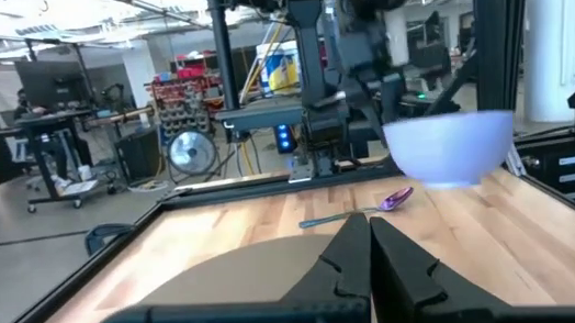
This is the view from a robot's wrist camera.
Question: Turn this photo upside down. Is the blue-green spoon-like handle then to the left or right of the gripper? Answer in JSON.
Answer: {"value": "right"}

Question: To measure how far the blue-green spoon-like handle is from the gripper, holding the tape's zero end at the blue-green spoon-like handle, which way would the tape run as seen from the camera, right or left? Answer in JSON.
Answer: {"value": "right"}

